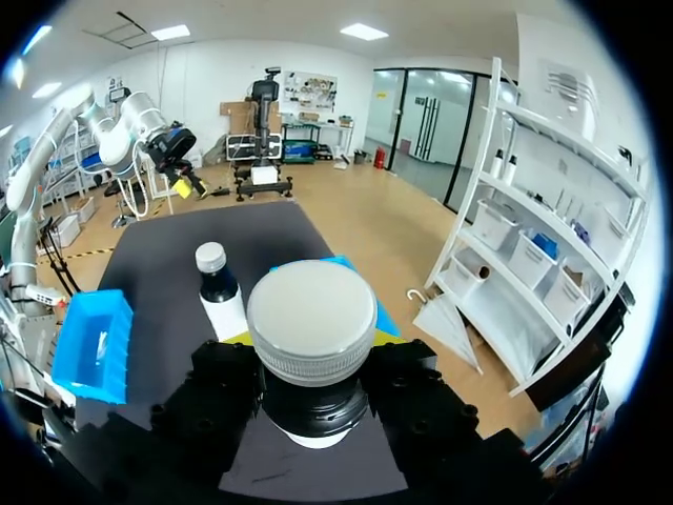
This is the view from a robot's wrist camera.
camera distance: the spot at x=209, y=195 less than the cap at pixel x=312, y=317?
No.
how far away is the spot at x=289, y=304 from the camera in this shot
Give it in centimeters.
Somewhere near 7.2 cm.
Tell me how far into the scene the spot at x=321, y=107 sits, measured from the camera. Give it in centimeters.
Its depth is about 392.5 cm.
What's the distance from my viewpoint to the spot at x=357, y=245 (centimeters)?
Roughly 204.2 cm from the viewpoint.
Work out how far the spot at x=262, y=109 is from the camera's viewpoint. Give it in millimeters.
Close to 2058 mm.
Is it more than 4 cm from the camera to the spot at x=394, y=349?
Yes.
